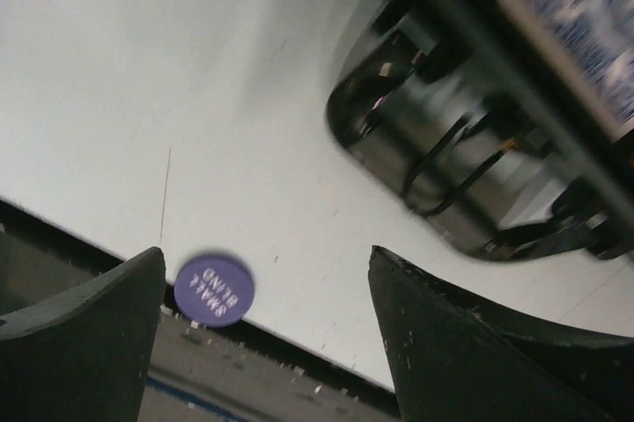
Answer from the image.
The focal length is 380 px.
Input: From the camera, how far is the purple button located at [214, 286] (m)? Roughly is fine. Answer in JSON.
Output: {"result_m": 0.23}
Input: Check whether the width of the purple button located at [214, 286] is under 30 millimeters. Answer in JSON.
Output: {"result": false}
